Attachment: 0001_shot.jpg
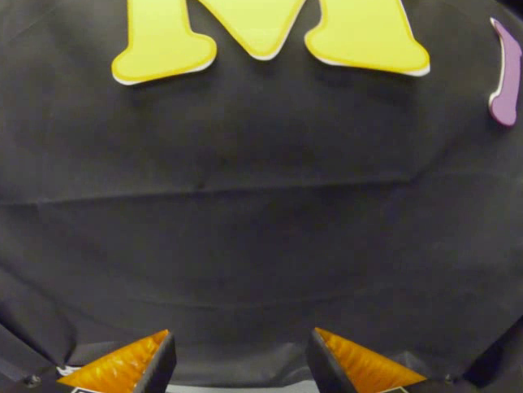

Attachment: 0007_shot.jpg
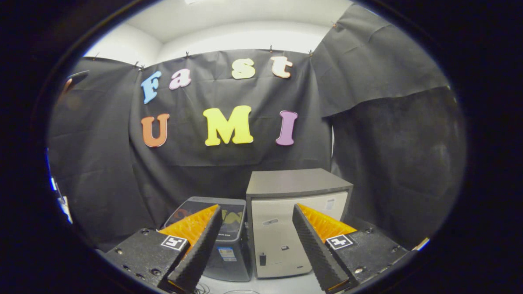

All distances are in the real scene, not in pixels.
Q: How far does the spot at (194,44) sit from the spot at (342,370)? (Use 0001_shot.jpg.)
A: 33.9 cm
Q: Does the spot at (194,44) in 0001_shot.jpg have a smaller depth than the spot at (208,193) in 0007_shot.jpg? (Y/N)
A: Y
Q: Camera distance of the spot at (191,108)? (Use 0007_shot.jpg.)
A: 83.1 cm
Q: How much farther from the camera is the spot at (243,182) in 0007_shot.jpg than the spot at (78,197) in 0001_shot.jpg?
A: 56.5 cm
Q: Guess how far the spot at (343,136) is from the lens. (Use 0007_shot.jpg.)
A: 85.8 cm
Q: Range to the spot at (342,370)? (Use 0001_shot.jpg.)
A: 8.8 cm
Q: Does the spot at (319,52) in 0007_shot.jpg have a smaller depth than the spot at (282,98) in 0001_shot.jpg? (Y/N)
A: N
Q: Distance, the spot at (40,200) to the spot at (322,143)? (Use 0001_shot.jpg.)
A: 45.6 cm
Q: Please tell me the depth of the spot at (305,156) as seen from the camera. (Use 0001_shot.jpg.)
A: 31.8 cm
